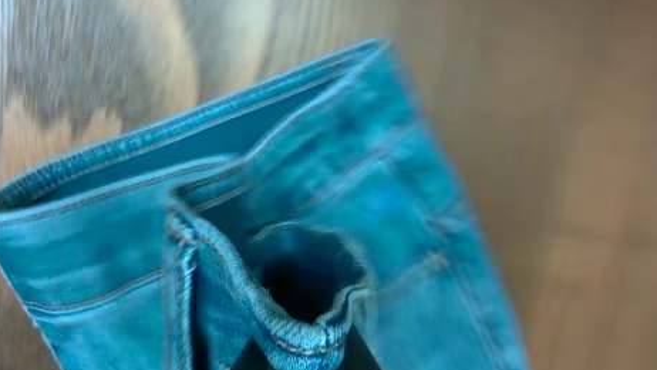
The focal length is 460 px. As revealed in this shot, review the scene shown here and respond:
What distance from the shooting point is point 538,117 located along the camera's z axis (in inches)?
9.57

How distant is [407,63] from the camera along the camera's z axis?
0.718 ft

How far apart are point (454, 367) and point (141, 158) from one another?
0.186m

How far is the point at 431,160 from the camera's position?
220 millimetres

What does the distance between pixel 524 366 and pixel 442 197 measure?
0.370 feet

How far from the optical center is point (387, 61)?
21.6 cm

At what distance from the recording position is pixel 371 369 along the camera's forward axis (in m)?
0.073

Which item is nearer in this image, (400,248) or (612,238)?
(400,248)

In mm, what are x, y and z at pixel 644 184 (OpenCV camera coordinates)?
(182, 0, 270)

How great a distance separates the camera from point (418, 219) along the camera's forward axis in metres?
0.225

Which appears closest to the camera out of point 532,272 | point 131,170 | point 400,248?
point 131,170

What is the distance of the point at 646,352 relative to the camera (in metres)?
0.294

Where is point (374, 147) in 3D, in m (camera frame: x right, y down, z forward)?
(0.021, -0.017, 0.212)

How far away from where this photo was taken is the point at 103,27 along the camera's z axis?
182 mm

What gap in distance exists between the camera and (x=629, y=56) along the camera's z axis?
0.251 meters

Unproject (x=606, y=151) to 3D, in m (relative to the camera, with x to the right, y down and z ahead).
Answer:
(0.153, -0.018, 0.258)

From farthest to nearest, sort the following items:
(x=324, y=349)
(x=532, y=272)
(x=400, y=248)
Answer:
(x=532, y=272) > (x=400, y=248) > (x=324, y=349)

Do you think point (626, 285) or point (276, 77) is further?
point (626, 285)

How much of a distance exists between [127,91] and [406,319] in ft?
0.545

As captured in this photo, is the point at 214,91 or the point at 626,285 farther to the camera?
the point at 626,285

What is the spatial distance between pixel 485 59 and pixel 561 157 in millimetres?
70

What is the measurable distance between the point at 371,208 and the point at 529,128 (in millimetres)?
97
